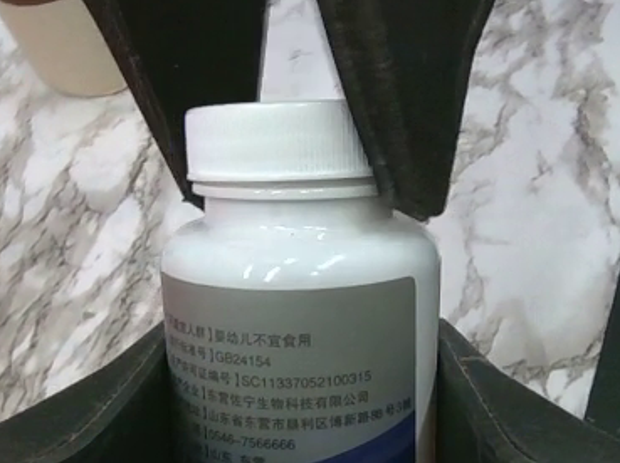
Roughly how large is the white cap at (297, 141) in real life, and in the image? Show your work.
Actual span ~ 2.8 cm
Edges: (187, 145), (358, 139)
Span in pixels = sqrt((358 - 187)**2 + (145 - 139)**2) = 171 px
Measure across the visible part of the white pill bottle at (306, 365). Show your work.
Actual span ~ 4.5 cm
Edges: (170, 365), (436, 365)
Span in pixels = 436 - 170 = 266 px
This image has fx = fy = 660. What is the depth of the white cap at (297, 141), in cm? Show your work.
Depth = focal length * actual span / span in pixels = 660 * 2.8 / 171 = 10.8 cm
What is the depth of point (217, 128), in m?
0.101
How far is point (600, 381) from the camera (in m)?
0.345
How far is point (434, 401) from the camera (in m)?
0.117
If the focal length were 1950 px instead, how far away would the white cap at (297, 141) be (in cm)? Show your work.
Depth = focal length * actual span / span in pixels = 1950 * 2.8 / 171 = 31.9 cm
